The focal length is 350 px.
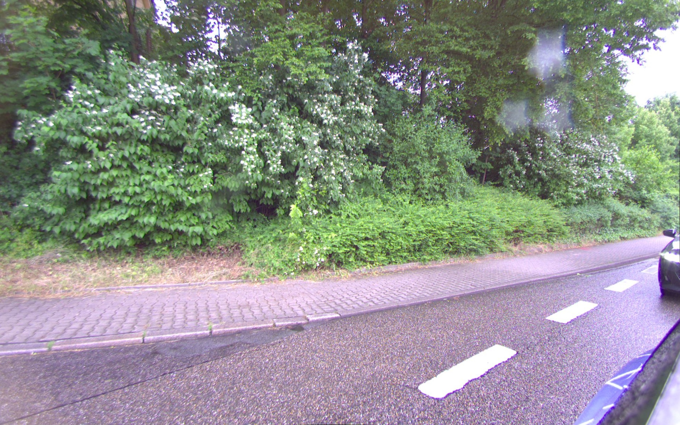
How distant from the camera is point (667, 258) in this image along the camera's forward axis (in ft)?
19.5

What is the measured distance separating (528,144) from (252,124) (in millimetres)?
11308

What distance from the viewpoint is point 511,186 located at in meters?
12.8

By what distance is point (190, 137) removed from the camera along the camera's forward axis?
6231mm

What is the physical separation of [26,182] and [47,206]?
1.39 metres

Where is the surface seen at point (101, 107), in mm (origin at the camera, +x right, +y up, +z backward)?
(-4038, 1686, -6078)

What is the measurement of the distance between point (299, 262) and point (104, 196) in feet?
11.7

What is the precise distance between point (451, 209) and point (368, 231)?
254 cm

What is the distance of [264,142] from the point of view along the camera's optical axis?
6.79 metres

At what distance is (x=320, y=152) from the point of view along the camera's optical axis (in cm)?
683

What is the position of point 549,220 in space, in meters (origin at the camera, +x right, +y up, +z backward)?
(6.77, -0.38, -11.14)

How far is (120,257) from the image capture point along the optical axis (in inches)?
253

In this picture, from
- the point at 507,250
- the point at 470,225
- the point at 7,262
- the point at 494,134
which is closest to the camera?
the point at 7,262

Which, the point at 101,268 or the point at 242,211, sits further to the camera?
the point at 242,211

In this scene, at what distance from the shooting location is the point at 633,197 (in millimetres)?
19995

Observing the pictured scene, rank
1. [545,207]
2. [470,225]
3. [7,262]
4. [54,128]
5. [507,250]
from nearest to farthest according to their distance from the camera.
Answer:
[54,128], [7,262], [470,225], [507,250], [545,207]

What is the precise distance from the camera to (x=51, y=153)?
20.4 ft

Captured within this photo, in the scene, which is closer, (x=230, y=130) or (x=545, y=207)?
(x=230, y=130)

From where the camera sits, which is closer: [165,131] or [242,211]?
[165,131]

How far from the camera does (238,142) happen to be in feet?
20.6

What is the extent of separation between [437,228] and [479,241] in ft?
4.68

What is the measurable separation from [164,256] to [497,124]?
9.97m

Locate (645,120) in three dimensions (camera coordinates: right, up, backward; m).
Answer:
(27.31, 7.44, -30.96)
